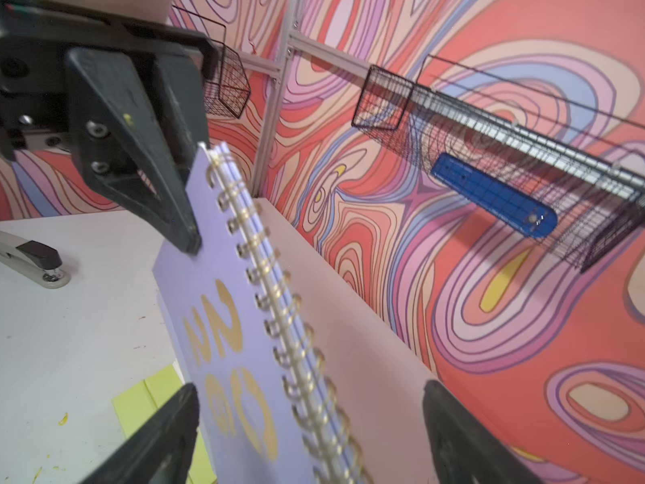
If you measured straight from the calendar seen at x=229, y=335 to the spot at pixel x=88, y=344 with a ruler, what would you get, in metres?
0.439
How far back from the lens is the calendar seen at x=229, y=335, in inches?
4.9
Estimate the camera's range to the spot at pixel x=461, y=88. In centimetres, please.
51.4
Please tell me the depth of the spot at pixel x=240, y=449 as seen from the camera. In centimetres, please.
14.0
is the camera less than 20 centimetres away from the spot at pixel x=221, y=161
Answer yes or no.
Yes.
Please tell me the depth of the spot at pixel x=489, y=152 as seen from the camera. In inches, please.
18.8
